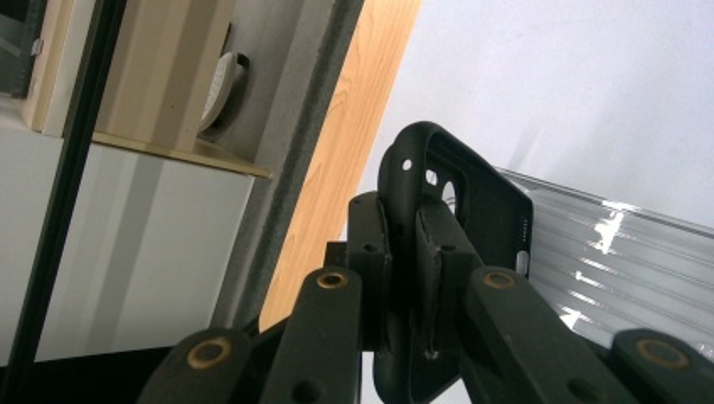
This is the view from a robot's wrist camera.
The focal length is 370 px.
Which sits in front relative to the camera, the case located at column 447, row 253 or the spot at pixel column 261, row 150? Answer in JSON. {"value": "case located at column 447, row 253"}
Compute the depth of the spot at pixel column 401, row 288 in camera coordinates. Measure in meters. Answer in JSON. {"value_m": 0.1}
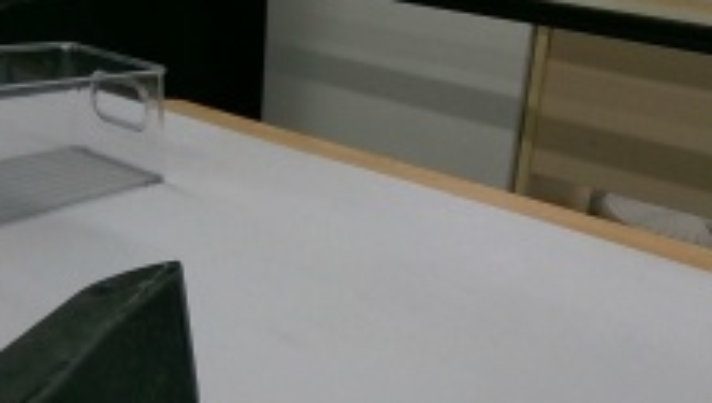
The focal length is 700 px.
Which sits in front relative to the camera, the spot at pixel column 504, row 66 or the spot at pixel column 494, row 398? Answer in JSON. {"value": "spot at pixel column 494, row 398"}
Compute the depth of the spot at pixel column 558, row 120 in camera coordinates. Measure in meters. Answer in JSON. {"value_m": 1.5}
